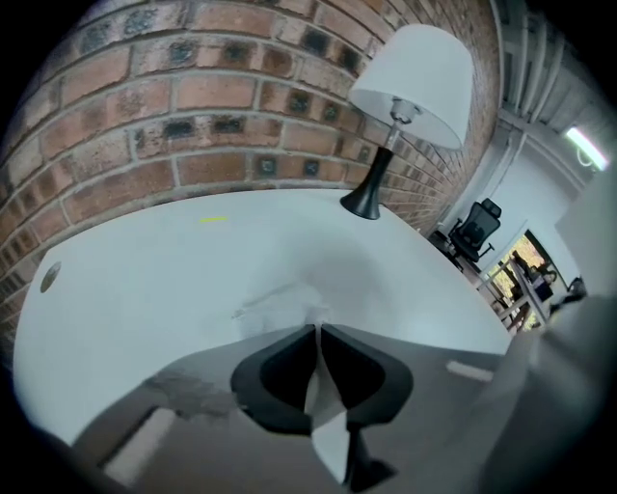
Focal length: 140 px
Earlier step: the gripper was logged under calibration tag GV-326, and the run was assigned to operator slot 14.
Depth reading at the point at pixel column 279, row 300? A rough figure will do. 0.12 meters
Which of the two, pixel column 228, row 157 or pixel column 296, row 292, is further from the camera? Pixel column 228, row 157
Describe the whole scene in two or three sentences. A wrist or hand-held camera looks over a pale tabletop set against a wall, with a black gripper at the bottom of the view. A lamp stands near the back edge of the table. On the right, the room opens up to an office chair, a bright ceiling light and exposed pipes.
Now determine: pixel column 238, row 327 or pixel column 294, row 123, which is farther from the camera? Pixel column 294, row 123
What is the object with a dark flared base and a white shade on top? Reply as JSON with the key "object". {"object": "table lamp"}
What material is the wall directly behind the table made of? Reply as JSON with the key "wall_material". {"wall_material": "brick"}
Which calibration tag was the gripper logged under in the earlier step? Calibration tag GV-326
